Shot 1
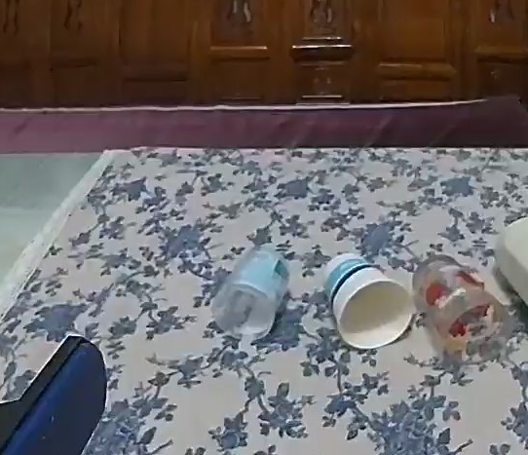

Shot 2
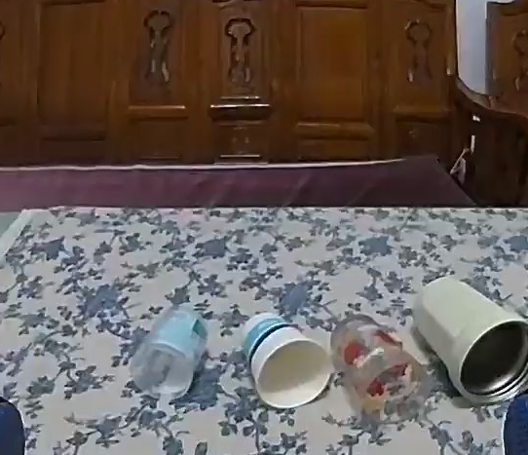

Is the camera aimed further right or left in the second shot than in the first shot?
right
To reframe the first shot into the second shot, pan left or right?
right
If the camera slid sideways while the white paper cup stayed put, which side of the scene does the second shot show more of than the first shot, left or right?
right
